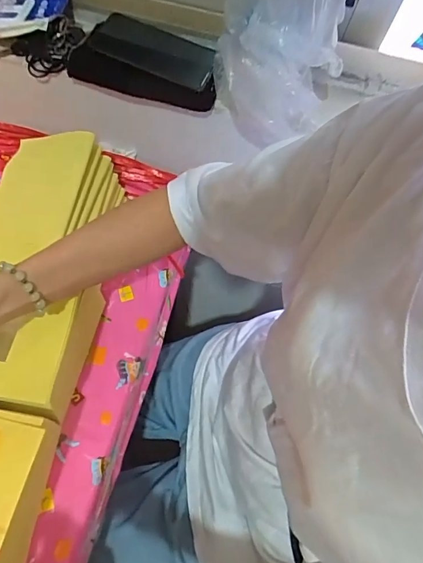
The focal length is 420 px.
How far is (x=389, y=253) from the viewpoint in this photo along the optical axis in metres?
0.261

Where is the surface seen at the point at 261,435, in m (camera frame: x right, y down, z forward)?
(0.057, 0.180, 0.500)

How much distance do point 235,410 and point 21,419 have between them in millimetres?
273

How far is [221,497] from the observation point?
0.554 metres

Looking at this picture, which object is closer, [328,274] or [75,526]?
[328,274]

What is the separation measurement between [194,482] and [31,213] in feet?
1.481

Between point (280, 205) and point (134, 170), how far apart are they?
0.342 meters

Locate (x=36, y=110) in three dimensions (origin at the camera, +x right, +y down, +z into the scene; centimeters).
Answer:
(-28.4, -27.7, 64.4)

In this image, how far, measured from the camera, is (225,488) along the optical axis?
560mm

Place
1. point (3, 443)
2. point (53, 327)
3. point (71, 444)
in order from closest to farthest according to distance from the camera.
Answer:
point (3, 443)
point (53, 327)
point (71, 444)

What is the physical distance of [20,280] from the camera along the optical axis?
32.3 cm

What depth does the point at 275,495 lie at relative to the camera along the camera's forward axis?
0.476 metres

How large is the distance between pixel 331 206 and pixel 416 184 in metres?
0.067

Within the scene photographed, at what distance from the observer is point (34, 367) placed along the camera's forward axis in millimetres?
389

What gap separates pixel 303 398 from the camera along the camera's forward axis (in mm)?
319

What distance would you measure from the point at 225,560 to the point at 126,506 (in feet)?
0.511

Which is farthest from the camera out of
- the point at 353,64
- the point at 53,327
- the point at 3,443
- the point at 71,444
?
the point at 353,64

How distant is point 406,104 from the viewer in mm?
265

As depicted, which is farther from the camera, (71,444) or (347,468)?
(71,444)

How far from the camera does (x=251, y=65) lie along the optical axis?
44.0 centimetres

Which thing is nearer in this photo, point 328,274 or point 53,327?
point 328,274

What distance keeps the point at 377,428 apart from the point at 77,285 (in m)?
0.255

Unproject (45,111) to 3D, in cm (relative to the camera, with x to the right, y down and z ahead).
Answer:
(-27.2, -27.7, 64.9)
